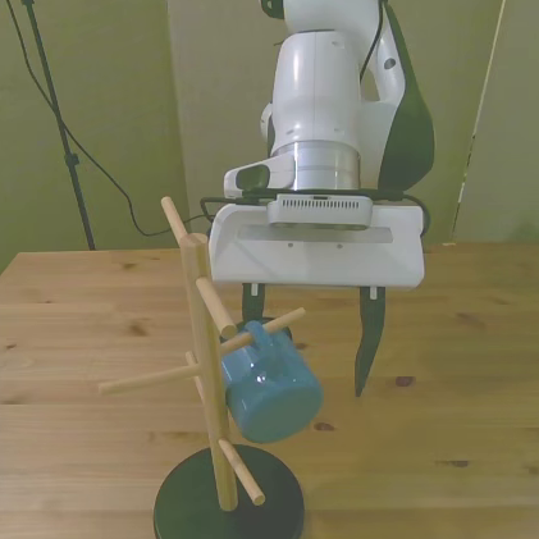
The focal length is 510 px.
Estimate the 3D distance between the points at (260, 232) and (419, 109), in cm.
22.5
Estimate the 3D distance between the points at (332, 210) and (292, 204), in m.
0.038
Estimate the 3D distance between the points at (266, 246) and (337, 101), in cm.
14.8
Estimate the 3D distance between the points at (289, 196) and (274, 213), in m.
0.021
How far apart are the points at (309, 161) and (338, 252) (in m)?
0.086
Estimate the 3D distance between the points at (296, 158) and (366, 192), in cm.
8.0
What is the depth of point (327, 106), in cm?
46.4
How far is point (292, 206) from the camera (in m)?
0.469
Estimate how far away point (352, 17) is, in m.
0.615
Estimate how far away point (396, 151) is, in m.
0.532
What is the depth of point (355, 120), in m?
0.483
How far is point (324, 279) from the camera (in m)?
0.490
